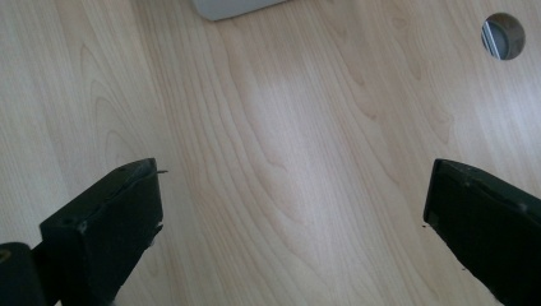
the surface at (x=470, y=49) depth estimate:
27.4 cm
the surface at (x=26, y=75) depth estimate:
22.3 cm
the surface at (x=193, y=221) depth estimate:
23.3 cm
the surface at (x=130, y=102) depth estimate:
23.2 cm
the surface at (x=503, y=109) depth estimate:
27.5 cm
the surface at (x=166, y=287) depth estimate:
22.7 cm
